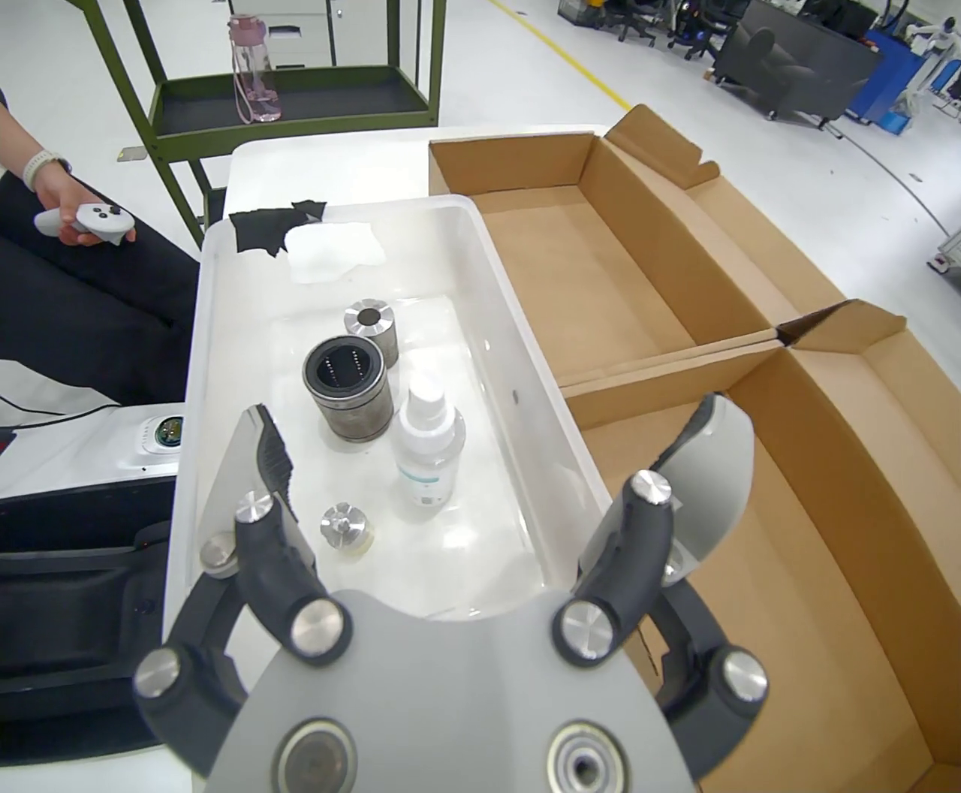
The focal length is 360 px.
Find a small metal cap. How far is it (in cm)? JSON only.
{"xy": [347, 525], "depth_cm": 20.4}
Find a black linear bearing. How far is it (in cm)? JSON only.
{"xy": [351, 390], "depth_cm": 21.9}
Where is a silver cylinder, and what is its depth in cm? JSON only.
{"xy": [371, 323], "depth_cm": 27.2}
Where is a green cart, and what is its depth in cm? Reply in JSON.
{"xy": [289, 104], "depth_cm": 90.3}
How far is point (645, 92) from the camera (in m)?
2.357
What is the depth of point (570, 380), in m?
0.239
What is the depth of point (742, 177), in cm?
185.3
